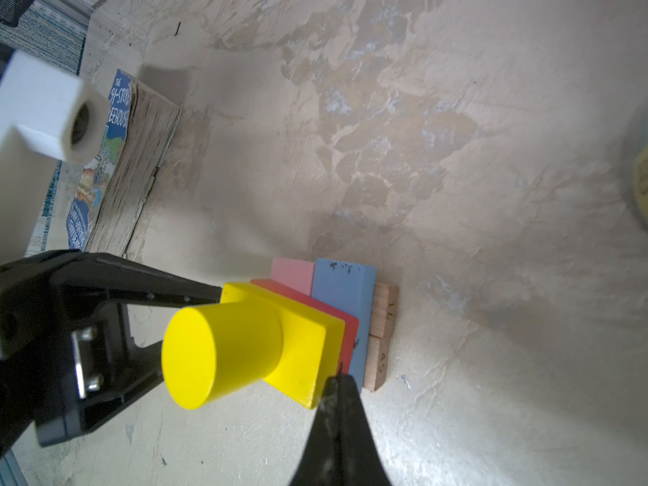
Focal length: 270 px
> Taking depth into account, what's the distance between the light blue block @ (x=342, y=286) and the yellow block @ (x=312, y=331)?
[A] 0.073 m
[B] 0.034 m
[C] 0.015 m
[D] 0.007 m
[B]
> Quick check: width of the yellow cylinder @ (x=220, y=351)?
[A] 0.044 m
[B] 0.029 m
[B]
> If I'm looking through this camera, how far away is the yellow cylinder @ (x=220, y=351)?
[A] 0.084 m
[B] 0.279 m
[C] 0.153 m
[D] 0.046 m
[A]
> What distance separates the yellow block @ (x=312, y=331) from the camera?
[A] 0.026 m
[B] 0.041 m
[C] 0.065 m
[D] 0.103 m
[D]
> What's the camera depth reading for the light blue block @ (x=342, y=286)?
[A] 0.186 m
[B] 0.133 m
[B]
